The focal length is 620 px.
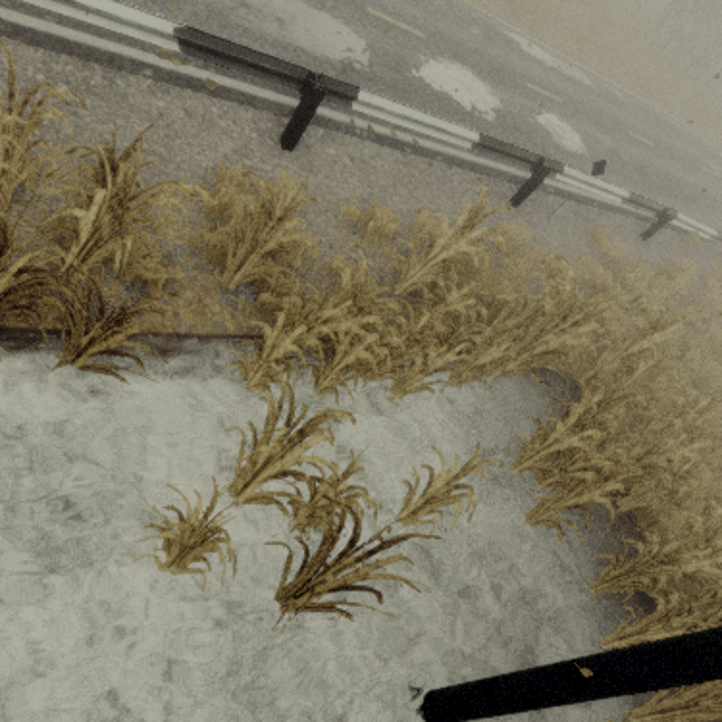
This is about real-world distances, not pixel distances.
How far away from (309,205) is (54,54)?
3.16 m

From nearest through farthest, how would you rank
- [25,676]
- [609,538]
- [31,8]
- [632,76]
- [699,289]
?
1. [25,676]
2. [31,8]
3. [609,538]
4. [699,289]
5. [632,76]

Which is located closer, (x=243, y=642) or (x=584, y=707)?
(x=243, y=642)

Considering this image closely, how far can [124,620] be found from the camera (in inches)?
172

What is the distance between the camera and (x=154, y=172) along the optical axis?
22.4 ft

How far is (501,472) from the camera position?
296 inches

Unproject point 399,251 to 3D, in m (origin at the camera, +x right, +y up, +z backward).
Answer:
(0.52, 1.46, -8.65)

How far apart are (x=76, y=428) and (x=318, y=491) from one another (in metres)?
2.09

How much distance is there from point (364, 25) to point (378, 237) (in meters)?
5.78

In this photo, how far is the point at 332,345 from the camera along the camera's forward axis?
608cm

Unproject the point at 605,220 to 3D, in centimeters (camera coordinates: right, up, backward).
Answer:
(543, 304, -1415)

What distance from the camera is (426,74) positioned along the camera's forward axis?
1238 cm

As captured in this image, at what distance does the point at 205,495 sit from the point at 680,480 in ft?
19.5

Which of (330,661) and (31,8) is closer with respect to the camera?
(330,661)

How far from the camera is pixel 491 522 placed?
22.7 ft

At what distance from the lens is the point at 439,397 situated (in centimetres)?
776

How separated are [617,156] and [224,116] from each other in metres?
12.3

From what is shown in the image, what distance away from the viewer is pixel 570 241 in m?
12.3

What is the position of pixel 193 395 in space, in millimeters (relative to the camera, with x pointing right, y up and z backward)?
(-1604, -358, -5853)

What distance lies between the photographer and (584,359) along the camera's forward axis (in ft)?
33.5

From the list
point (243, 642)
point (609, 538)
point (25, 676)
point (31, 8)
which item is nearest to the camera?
point (25, 676)

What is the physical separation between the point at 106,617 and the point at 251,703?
4.16ft

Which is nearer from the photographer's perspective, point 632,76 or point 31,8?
point 31,8
